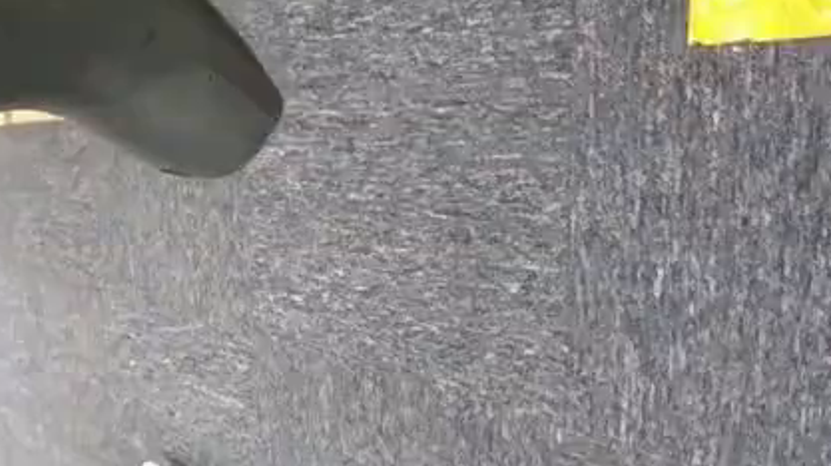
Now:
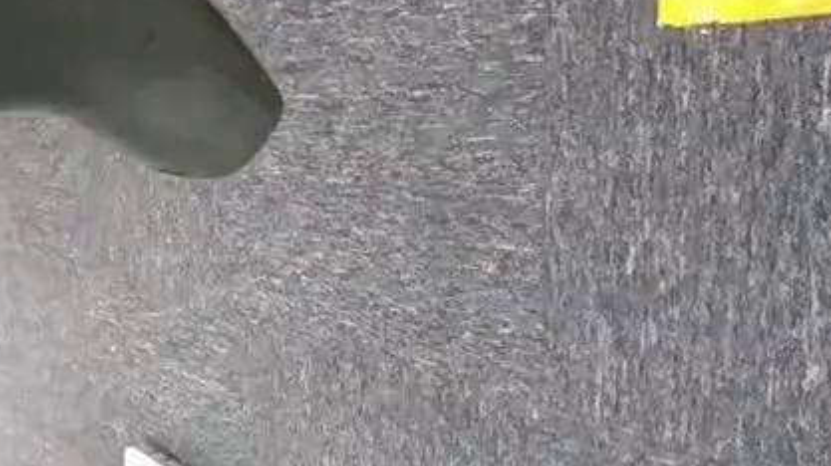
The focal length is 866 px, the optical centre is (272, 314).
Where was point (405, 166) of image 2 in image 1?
[428, 183]
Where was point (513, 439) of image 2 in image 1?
[535, 462]
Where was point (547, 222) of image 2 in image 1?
[572, 241]
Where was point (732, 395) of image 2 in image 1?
[763, 422]
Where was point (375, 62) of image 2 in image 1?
[398, 79]
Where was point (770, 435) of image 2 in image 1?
[803, 464]
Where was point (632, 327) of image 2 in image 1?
[660, 351]
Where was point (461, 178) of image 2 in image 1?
[484, 196]
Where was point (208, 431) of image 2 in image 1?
[227, 447]
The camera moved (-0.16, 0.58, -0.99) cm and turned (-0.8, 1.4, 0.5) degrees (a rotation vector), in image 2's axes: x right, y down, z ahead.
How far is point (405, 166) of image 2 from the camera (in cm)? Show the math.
In image 1: (428, 183)
Lens distortion: small
Corrected for the turn = (428, 183) rotated by (0.8, -1.4, -0.5) degrees = (405, 170)
Disparity in y = 170 - 166 = 4 px, too small to triangulate
Depth by eye: about 87.3 cm
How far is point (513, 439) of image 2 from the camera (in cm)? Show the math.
In image 1: (535, 462)
Lens distortion: small
Corrected for the turn = (535, 462) rotated by (0.8, -1.4, -0.5) degrees = (513, 446)
Disparity in y = 446 - 439 = 7 px, too small to triangulate
Depth by eye: about 83.6 cm
